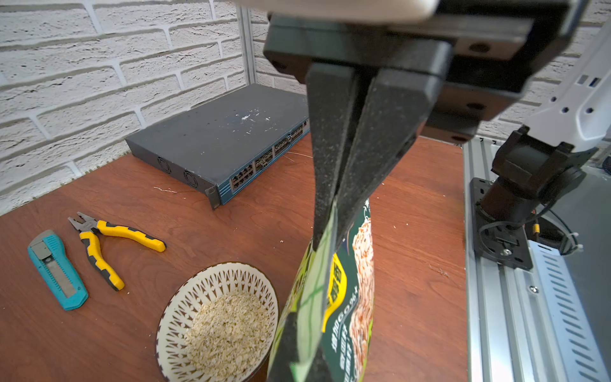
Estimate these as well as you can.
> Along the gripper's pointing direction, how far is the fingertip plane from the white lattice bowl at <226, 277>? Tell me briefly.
12.9 cm from the fingertips.
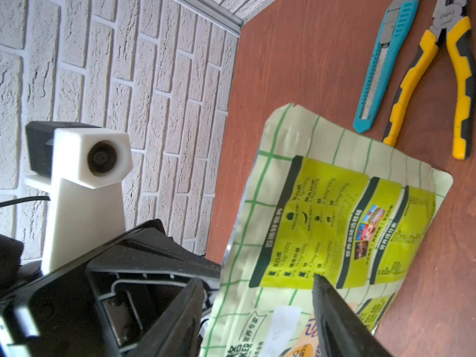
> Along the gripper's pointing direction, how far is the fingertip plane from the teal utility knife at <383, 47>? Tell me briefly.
23.2 cm from the fingertips.
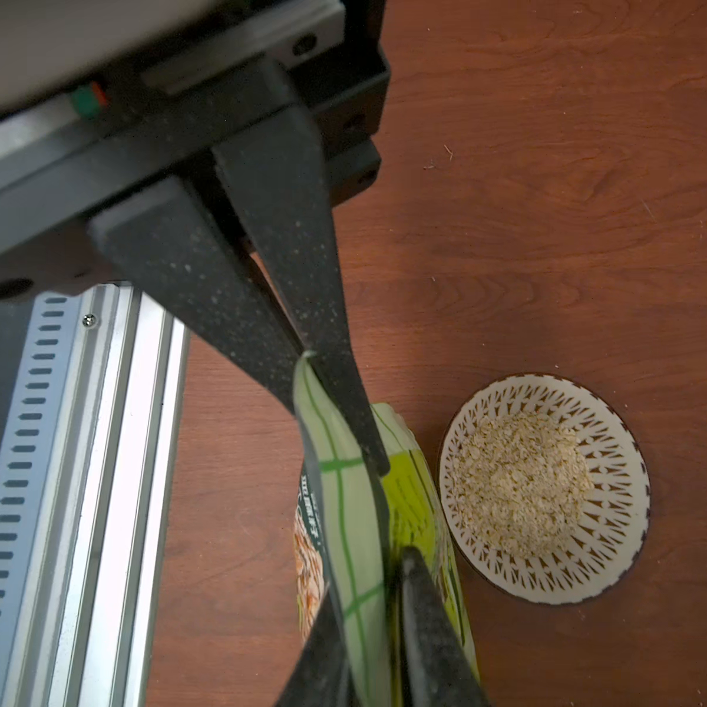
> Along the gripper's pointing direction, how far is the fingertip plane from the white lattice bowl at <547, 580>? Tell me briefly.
8.3 cm from the fingertips.
